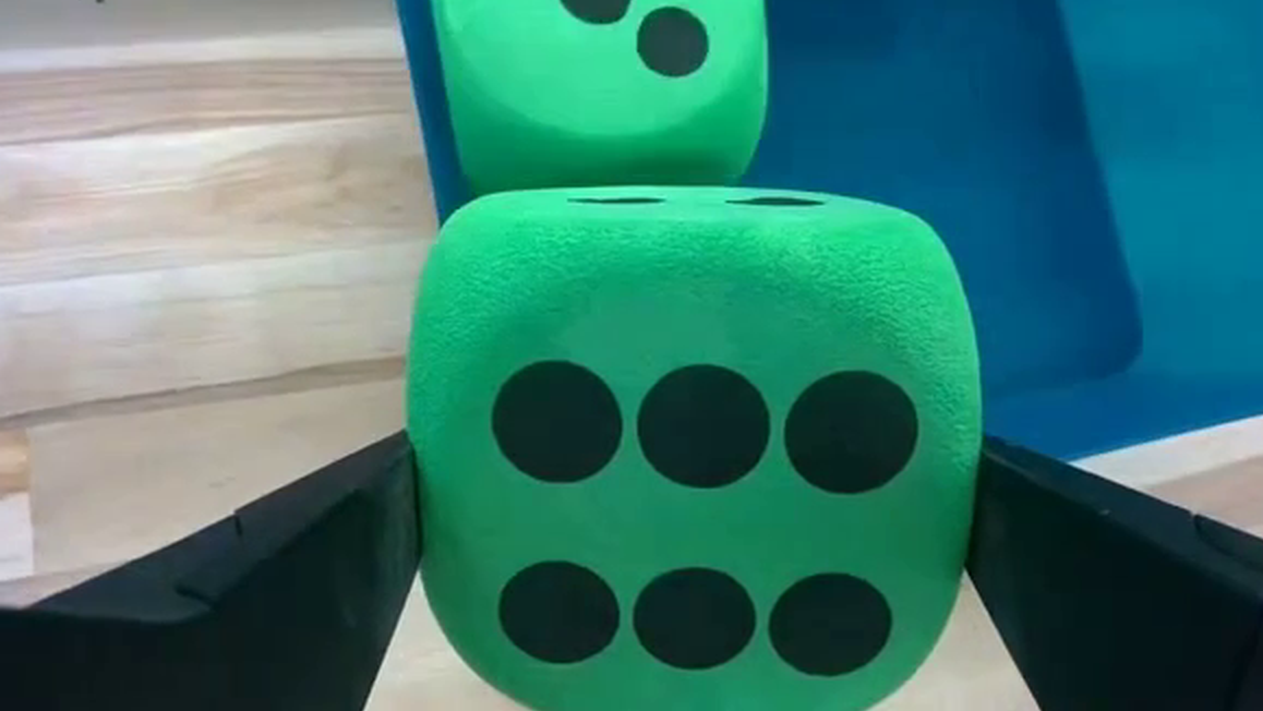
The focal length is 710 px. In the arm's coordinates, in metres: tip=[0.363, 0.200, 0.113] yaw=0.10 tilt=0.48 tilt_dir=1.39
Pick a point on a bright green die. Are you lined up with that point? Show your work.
Bright green die: at (699, 520)
Where the gripper would land: (690, 451)
Offset right in the image ≈ -0.003 m
Offset up in the image ≈ -0.008 m
Image right, in the arm's axes = (cos(yaw), sin(yaw)) = (cos(0.10), sin(0.10)) = (0.995, 0.100)
Image up, in the arm's axes = (-sin(yaw), cos(yaw)) = (-0.100, 0.995)
Move = offset right * image right + offset up * image up = -0.003 * (0.995, 0.100) + (-0.008) * (-0.100, 0.995) = (-0.002, -0.008) m
Goal = tip + move = (0.363, 0.200) + (-0.002, -0.008) = (0.361, 0.192) m
Length of the move = sqrt((-0.002)^2 + (-0.008)^2) = 0.008 m
Lined up (within 0.02 m)? 0.008 < 0.02, so yes
